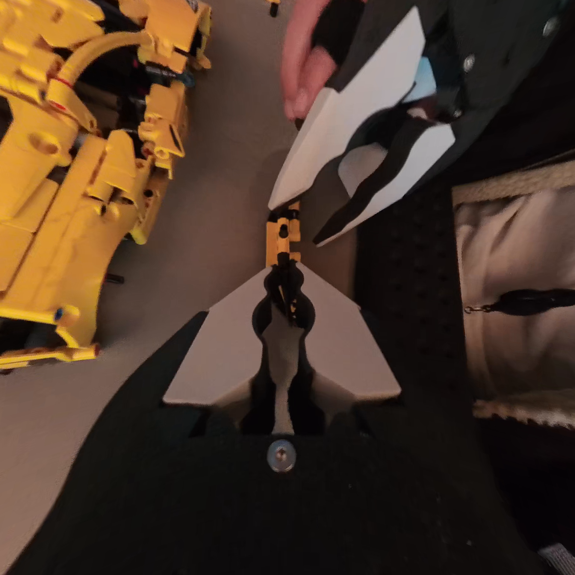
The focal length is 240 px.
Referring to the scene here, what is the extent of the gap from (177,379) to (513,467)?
238mm

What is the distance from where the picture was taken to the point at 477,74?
118 millimetres

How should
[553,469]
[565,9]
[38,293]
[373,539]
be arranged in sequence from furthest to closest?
1. [553,469]
2. [565,9]
3. [38,293]
4. [373,539]

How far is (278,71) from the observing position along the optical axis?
0.232 m

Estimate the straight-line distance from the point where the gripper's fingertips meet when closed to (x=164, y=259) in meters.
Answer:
0.079

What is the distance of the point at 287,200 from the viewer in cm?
14.0

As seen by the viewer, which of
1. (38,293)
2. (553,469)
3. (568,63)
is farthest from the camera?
(568,63)

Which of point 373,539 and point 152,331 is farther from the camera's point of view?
point 152,331

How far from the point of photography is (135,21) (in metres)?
0.141

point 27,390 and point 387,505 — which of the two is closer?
point 387,505

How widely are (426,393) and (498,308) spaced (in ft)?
0.665

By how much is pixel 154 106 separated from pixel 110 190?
6.1 centimetres

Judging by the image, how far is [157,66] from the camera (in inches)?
5.28

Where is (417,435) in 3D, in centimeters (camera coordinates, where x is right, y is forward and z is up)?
(3.0, 5.7, -3.5)

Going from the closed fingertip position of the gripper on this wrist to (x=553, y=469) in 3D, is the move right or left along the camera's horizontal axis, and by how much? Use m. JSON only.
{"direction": "right", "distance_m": 0.170}

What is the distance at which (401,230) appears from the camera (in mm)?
204

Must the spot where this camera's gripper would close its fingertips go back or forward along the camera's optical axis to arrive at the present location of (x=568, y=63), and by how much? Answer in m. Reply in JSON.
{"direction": "forward", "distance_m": 0.023}

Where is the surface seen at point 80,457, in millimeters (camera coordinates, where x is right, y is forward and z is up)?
(-45, 53, -37)

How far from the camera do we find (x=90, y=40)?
10.5 cm

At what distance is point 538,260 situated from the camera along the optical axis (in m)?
0.210

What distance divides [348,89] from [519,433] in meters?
0.239

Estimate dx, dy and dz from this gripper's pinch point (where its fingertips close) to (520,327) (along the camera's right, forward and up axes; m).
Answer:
(0.200, 0.054, -0.049)

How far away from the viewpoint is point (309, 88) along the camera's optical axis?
0.131 metres

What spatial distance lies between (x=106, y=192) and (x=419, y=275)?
211mm

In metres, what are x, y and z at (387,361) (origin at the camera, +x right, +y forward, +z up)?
(0.031, 0.075, -0.023)

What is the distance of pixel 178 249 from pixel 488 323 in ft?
0.888
